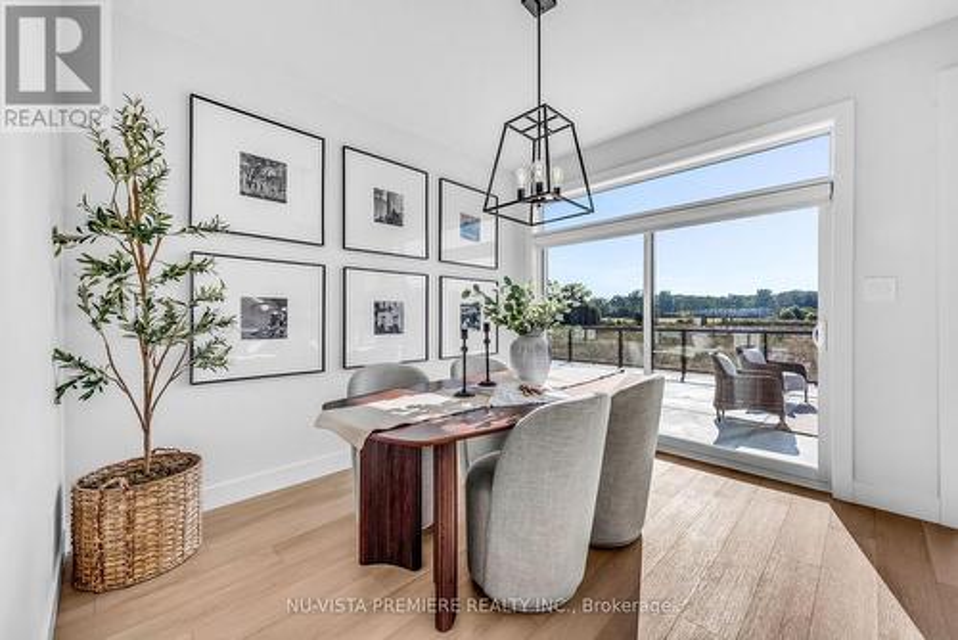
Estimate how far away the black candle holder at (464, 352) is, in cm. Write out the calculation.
Opposite edges: (464, 325), (464, 397)
Actual size ≈ 36.5 cm
Apparent size = 397 − 325 = 72 px
Focal length ≈ 400 px
Depth = focal length × actual size / apparent size = 400 × 36.5 / 72 = 202.8 cm
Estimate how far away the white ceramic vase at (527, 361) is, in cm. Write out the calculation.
Opposite edges: (536, 330), (536, 386)
Actual size ≈ 31.0 cm
Apparent size = 386 − 330 = 56 px
Depth = focal length × actual size / apparent size = 400 × 31.0 / 56 = 221.4 cm
